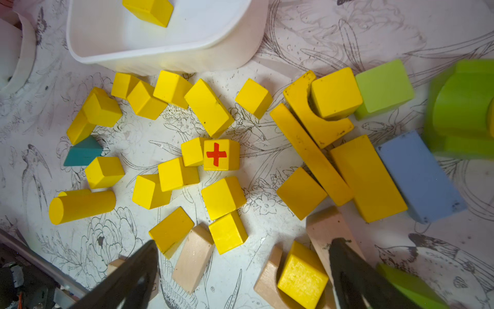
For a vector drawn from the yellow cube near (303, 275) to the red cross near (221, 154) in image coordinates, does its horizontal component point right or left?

Left.

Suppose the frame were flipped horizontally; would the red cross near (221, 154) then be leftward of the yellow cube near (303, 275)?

No.

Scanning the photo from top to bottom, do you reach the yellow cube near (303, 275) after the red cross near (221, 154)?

Yes.

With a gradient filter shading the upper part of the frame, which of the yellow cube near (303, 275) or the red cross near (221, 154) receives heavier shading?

The red cross.

